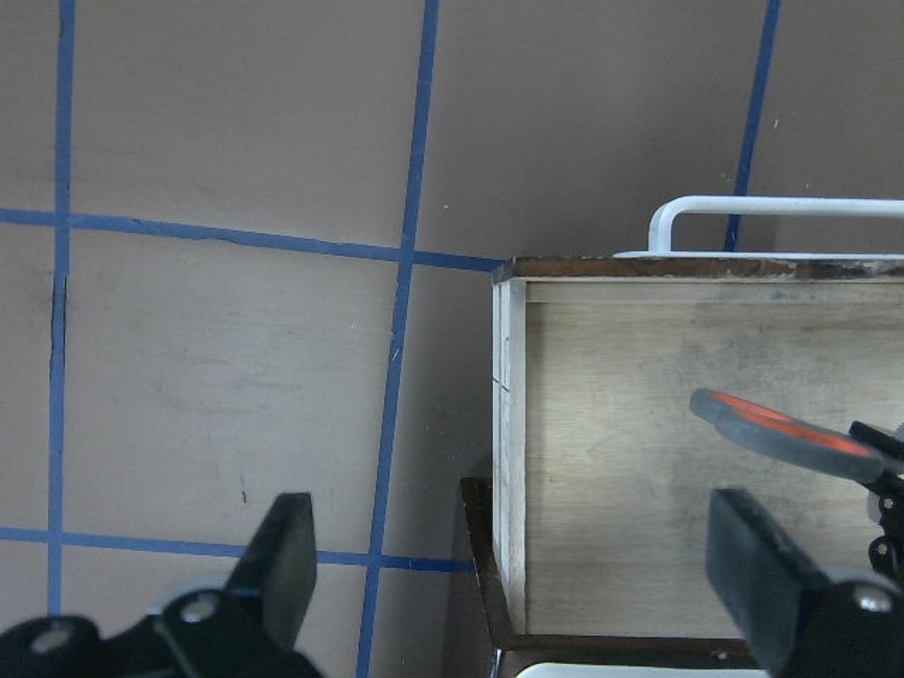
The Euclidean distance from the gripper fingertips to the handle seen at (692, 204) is 0.24 meters.
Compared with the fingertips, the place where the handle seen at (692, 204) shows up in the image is higher.
